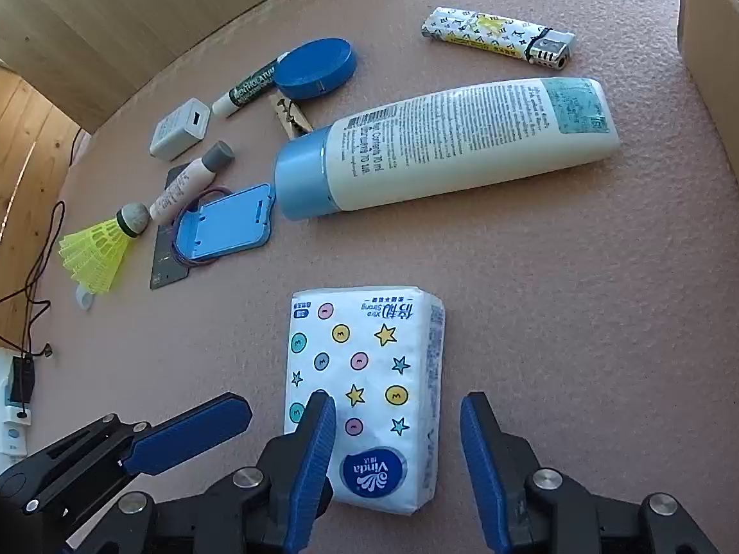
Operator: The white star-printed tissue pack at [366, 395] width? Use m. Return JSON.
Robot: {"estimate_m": 0.057}
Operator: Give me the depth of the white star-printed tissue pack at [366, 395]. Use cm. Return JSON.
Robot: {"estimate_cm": 13.0}
